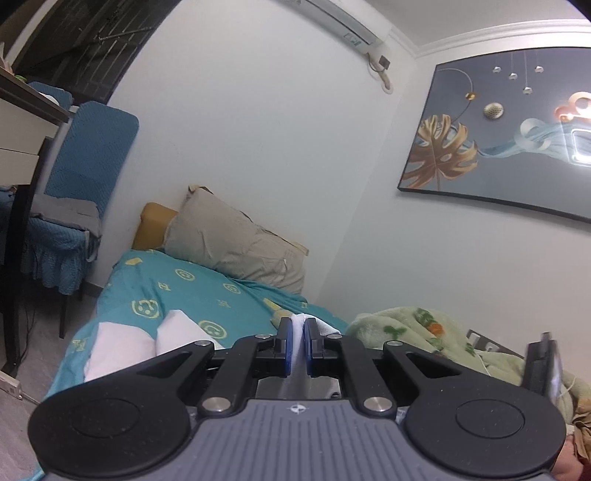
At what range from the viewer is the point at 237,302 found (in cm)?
96.4

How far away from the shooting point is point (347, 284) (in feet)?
5.16

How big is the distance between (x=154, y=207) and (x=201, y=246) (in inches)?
12.41

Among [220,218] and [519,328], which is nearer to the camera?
[519,328]

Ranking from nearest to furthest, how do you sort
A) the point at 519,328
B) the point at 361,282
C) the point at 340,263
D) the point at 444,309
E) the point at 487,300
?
the point at 519,328 < the point at 487,300 < the point at 444,309 < the point at 361,282 < the point at 340,263

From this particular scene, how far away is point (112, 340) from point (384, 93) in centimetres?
199.3

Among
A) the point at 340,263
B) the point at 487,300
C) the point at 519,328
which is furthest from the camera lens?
the point at 340,263

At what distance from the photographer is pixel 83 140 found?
0.91 meters

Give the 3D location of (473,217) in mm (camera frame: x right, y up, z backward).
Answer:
(755, 165, -1000)

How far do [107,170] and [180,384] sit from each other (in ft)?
4.48

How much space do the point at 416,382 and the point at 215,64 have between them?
157.0 centimetres

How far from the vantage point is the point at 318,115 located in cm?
145.7

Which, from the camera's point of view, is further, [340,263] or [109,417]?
[340,263]

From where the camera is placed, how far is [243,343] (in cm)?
9.8

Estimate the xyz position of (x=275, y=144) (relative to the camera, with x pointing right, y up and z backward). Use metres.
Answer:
(-0.123, 0.603, -1.396)

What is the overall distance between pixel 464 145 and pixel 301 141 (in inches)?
34.83

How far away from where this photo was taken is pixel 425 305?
110.0 cm

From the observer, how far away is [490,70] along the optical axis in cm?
97.2

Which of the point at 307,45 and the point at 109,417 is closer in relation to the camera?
the point at 109,417

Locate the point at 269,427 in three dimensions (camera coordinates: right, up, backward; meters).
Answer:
(-0.006, -0.037, -0.052)

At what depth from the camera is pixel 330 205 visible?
162.7 cm

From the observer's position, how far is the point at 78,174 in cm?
93.5

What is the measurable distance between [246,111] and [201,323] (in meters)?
1.12
